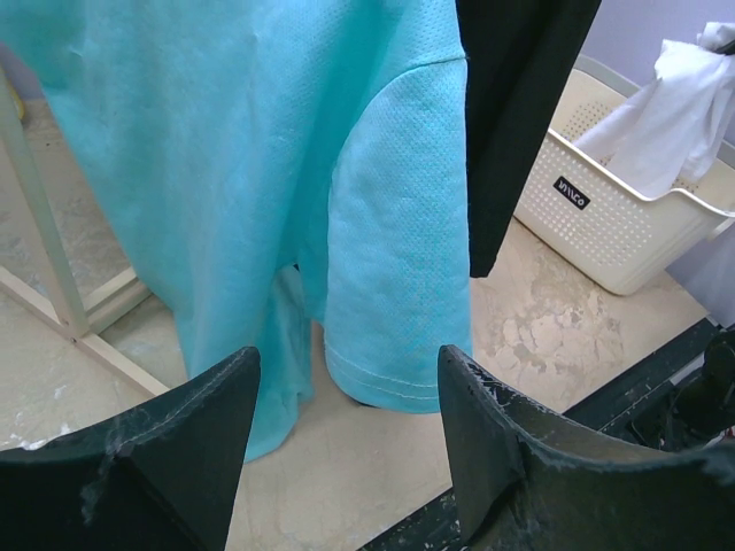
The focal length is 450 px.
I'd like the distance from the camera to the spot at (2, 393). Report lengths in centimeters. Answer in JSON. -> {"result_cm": 38.4}
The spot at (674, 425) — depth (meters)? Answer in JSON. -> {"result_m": 0.548}
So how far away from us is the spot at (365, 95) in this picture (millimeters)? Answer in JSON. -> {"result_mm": 163}
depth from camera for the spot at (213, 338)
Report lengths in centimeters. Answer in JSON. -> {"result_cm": 25.3}
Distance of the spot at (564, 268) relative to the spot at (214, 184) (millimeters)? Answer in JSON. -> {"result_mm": 614}
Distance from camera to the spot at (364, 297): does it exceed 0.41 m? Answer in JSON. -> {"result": false}
